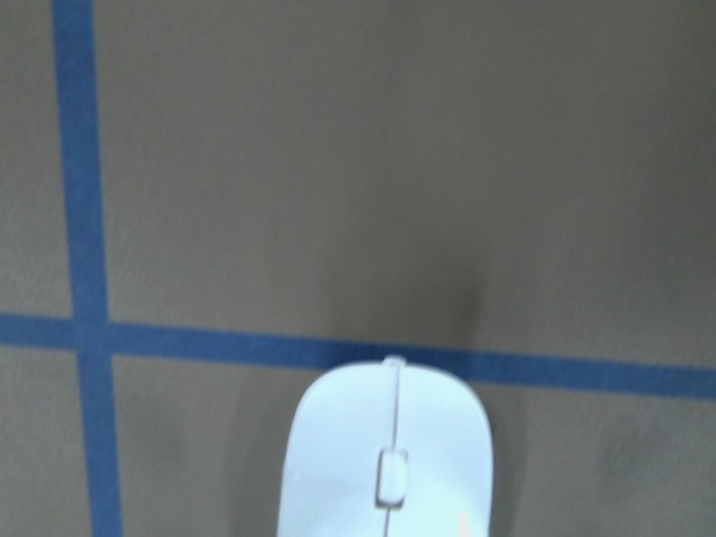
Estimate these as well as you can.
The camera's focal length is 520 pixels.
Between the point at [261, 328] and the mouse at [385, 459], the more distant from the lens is the point at [261, 328].
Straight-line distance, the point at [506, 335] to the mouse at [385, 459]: 5.1 centimeters.
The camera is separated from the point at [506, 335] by 15.0 centimeters.
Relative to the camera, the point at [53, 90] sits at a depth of 13.2 centimeters.
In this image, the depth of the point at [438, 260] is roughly 14.4 centimeters.
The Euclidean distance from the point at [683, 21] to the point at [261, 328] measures 13.6 centimeters.
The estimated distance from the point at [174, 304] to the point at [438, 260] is 7.5 centimeters.
